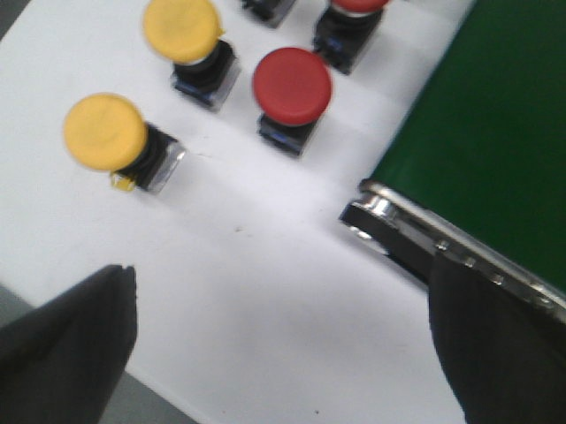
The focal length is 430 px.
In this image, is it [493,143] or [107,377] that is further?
[493,143]

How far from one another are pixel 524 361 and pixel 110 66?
0.922 feet

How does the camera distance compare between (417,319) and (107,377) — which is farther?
(417,319)

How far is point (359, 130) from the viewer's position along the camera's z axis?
10.76 inches

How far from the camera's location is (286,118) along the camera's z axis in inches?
7.91

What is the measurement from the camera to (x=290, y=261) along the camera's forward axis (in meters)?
0.26

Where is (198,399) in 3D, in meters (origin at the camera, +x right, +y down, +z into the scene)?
(-0.049, 0.120, 0.252)

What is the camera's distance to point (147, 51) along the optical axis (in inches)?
11.16

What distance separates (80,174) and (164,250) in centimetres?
7.2

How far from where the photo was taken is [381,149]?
0.890 ft

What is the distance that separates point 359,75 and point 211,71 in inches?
3.76

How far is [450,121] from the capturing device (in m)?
0.20

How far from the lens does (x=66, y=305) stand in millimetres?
77

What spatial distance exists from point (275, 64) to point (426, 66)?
12.2 cm

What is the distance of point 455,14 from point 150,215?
233 mm

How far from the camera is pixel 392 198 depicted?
19.7cm

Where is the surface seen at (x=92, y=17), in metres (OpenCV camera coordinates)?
(-0.126, -0.115, 0.287)

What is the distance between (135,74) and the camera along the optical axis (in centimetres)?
28.1

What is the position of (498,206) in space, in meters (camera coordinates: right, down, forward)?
(0.096, 0.006, 0.196)

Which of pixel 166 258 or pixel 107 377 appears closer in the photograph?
pixel 107 377

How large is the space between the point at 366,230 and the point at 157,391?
0.16 metres

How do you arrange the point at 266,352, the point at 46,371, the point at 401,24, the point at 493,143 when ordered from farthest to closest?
the point at 401,24, the point at 266,352, the point at 493,143, the point at 46,371

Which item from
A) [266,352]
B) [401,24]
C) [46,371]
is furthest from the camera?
[401,24]
